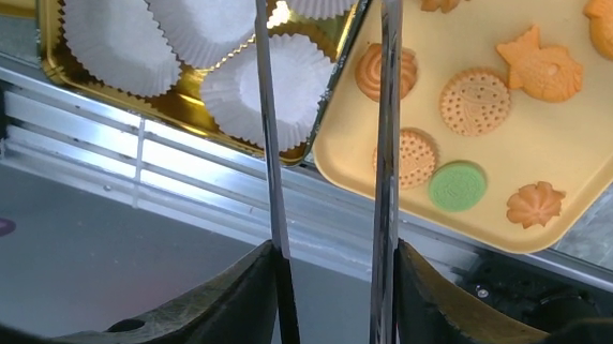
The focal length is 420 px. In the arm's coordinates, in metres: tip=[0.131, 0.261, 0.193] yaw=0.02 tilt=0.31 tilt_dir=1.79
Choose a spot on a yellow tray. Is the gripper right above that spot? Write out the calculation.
Yellow tray: at (600, 116)
Where the gripper would land: (361, 93)
Error right in the picture ≈ 0.172 m
Error up in the picture ≈ -0.015 m
Picture right, in the arm's axes = (cos(yaw), sin(yaw)) = (cos(0.02), sin(0.02)) = (1.000, 0.020)
Picture up, in the arm's axes = (-sin(yaw), cos(yaw)) = (-0.020, 1.000)
Move = error right × picture right + error up × picture up = 0.172 × (1.000, 0.020) + (-0.015) × (-0.020, 1.000) = (0.172, -0.012) m
Target = tip + move = (0.131, 0.261) + (0.172, -0.012) = (0.303, 0.249) m
Length of the move = √(0.172² + (-0.012)²) = 0.172 m
Lined up (within 0.02 m)? 0.172 ≥ 0.02, so no
